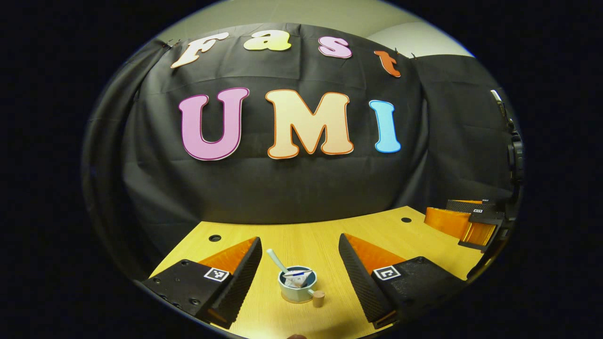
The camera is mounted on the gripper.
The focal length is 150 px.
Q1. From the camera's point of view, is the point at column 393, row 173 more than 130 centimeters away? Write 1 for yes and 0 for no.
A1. 0

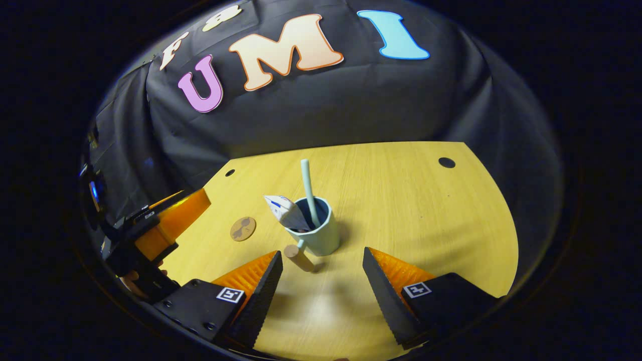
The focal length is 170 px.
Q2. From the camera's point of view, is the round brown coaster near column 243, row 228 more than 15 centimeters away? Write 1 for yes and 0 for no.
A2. 1

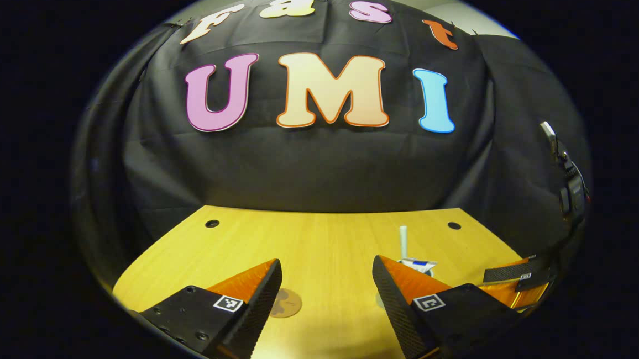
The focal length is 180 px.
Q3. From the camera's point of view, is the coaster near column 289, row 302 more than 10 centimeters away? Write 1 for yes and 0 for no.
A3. 1

